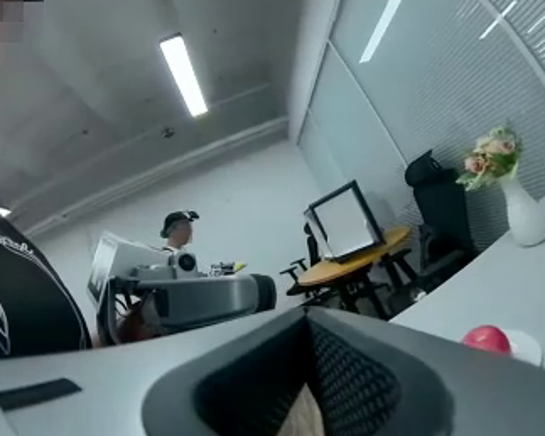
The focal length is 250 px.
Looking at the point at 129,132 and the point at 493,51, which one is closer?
the point at 493,51

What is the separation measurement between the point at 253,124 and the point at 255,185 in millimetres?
1220

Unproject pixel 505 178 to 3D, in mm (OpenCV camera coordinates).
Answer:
(570, -85, 467)

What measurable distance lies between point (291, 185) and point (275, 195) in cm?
28.8

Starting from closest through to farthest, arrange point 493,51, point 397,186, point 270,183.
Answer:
point 493,51, point 397,186, point 270,183

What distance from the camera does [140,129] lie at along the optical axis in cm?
393.8

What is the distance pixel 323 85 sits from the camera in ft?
7.458

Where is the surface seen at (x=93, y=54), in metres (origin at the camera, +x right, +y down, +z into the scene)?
(-2.179, -1.811, 2.394)

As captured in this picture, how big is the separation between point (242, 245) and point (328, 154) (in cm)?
184.7

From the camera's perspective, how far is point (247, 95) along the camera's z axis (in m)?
3.753

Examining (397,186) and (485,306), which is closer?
(485,306)

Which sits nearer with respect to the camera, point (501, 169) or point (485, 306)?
point (485, 306)

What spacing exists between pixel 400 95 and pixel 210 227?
10.577 ft

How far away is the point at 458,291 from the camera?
0.530 metres

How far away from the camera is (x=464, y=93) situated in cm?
92.1

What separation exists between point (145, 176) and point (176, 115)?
112.2cm

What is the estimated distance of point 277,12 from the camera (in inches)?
93.60

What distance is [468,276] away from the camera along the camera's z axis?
560 millimetres

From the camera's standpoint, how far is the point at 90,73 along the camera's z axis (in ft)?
8.530

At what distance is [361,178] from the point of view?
2395 millimetres

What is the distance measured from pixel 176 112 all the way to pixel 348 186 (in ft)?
11.192

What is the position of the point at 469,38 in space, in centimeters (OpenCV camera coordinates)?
(84.3, -78.0, 73.9)

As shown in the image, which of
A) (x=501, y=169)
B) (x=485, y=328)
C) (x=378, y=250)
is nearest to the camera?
(x=485, y=328)
